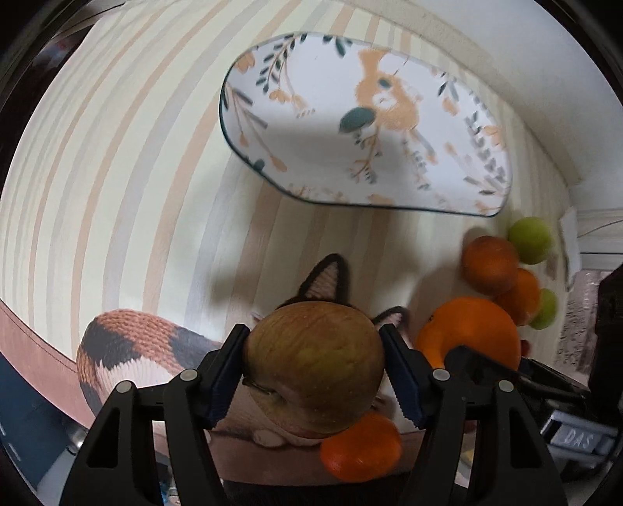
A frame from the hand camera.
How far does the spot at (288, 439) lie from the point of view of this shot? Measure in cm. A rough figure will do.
15 cm

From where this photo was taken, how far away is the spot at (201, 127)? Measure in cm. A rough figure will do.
13 cm

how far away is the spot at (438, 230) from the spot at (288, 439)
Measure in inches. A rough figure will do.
8 in

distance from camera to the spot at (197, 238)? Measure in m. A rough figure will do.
0.13 m

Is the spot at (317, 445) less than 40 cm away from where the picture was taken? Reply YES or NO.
YES

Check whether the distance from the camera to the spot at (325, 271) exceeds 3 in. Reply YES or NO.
YES

